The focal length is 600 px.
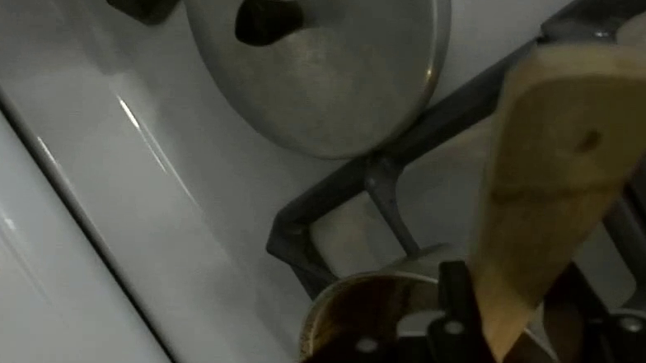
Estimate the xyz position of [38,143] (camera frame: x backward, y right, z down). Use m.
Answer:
(-0.406, -0.175, -0.022)

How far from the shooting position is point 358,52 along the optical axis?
302 millimetres

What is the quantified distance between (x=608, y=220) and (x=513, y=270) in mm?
159

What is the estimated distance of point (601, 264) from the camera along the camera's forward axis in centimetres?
28.5

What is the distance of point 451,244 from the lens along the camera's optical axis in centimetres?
33.4

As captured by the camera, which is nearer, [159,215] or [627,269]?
[627,269]

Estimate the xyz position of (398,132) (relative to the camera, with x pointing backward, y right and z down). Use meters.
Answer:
(-0.310, 0.039, -0.025)

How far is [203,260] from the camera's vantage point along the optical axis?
0.431 m

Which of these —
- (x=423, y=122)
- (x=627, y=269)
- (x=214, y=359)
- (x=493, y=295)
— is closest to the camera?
(x=493, y=295)

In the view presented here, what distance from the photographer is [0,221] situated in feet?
1.116

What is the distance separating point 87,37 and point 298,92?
18.8cm

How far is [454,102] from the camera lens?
302mm

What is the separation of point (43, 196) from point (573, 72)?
0.325 meters

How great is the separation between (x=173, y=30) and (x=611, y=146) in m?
0.358

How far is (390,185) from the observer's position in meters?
0.331

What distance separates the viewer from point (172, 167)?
17.51 inches

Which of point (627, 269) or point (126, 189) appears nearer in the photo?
point (627, 269)

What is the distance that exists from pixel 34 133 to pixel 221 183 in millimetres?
116

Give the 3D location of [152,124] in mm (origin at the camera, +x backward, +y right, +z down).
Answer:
(-446, -117, -39)

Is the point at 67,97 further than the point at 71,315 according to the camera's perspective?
Yes

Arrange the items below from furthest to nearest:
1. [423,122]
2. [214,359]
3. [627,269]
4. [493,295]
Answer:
[214,359] > [423,122] > [627,269] > [493,295]

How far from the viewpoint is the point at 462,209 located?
328 mm

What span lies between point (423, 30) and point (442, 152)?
72 mm
